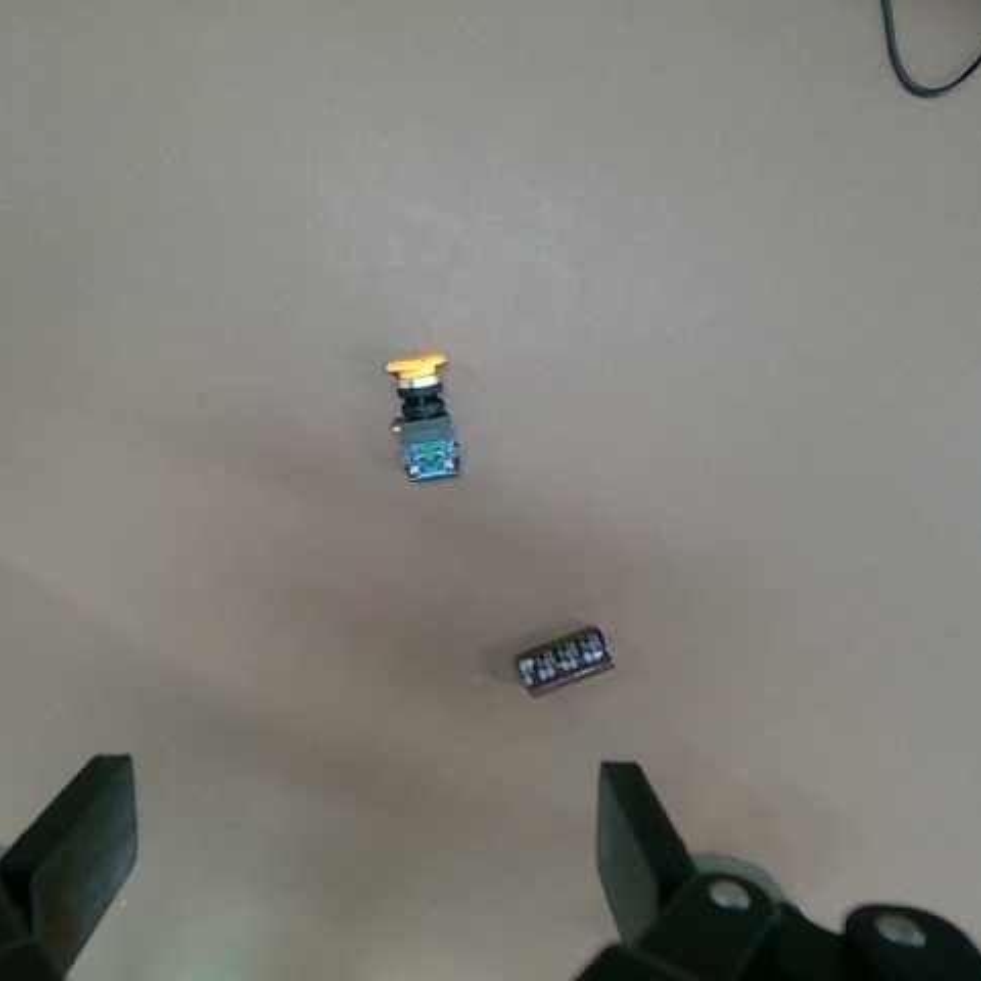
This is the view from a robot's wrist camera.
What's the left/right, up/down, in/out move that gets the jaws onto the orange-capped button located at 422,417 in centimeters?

right 1.2, up 6.8, forward 36.0

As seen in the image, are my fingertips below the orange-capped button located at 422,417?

yes

